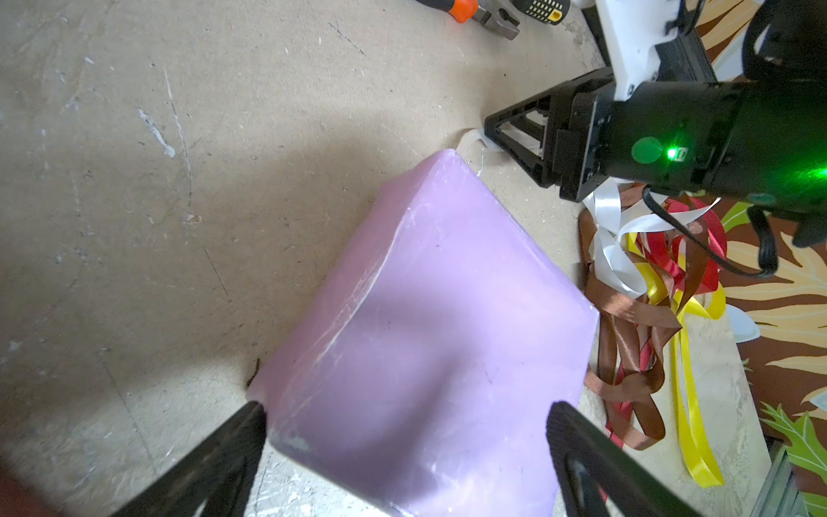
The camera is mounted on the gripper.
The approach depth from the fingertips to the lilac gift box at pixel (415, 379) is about 0.7 in.
